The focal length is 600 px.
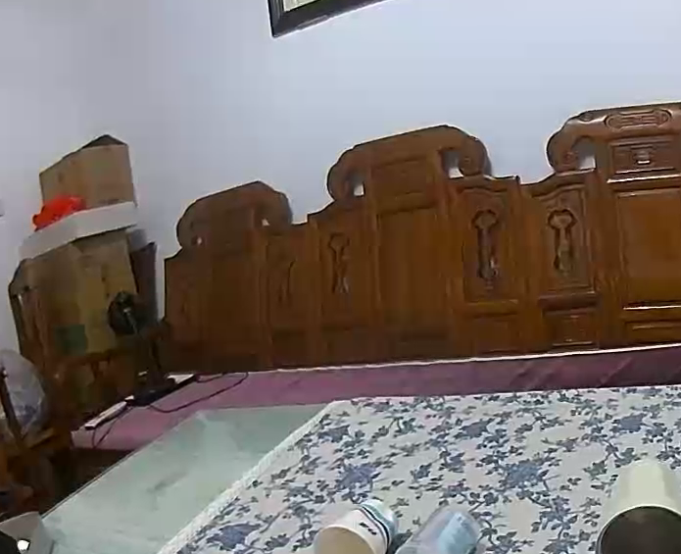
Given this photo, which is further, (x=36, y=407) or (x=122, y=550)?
(x=36, y=407)

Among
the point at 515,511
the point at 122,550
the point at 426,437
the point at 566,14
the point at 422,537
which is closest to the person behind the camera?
the point at 422,537

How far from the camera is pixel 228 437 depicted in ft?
3.641

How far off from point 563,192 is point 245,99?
46.78 inches

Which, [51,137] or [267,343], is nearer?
[267,343]

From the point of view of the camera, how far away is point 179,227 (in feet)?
7.648

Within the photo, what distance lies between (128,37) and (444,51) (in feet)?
4.812

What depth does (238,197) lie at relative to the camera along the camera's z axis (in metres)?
2.177

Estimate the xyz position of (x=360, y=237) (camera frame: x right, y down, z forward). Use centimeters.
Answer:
(5.9, -12.3, 190.7)

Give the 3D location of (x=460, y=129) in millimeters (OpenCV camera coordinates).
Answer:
(333, -443, 1743)

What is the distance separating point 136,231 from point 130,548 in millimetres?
1936

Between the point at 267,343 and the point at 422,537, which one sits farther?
the point at 267,343

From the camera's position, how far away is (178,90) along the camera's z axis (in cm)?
229.7

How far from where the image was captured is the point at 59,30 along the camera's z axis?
2651 millimetres

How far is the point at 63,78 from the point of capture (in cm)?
267.1

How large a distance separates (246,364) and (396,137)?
3.050 ft

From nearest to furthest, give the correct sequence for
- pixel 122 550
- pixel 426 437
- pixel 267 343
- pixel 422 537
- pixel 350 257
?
pixel 422 537 → pixel 122 550 → pixel 426 437 → pixel 350 257 → pixel 267 343

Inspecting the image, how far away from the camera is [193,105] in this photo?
2268 mm

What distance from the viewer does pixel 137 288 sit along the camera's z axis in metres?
2.441

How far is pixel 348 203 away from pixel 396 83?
0.408 metres

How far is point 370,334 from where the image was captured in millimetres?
1870

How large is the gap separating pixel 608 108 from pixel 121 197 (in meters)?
1.886

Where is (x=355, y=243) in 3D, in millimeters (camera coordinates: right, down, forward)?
(44, -105, 1917)
